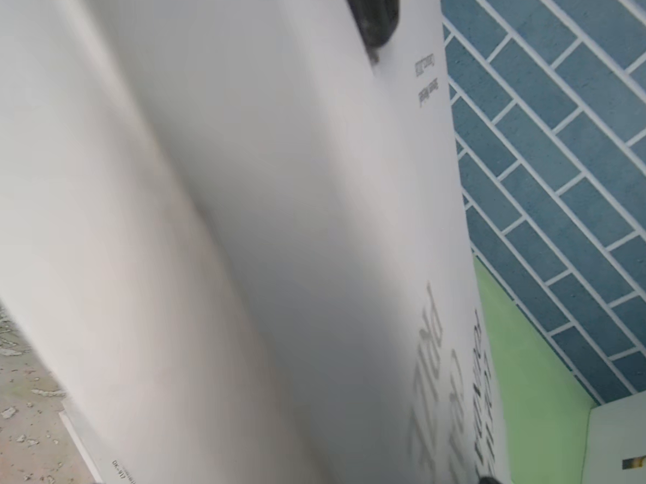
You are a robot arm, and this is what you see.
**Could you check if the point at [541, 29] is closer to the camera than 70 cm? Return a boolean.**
True

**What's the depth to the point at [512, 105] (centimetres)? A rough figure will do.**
55

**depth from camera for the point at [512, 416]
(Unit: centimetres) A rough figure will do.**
31

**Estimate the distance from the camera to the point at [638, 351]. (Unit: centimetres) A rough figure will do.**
53

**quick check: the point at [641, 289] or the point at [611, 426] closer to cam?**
point at [611, 426]

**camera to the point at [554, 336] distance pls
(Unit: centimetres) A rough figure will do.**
59

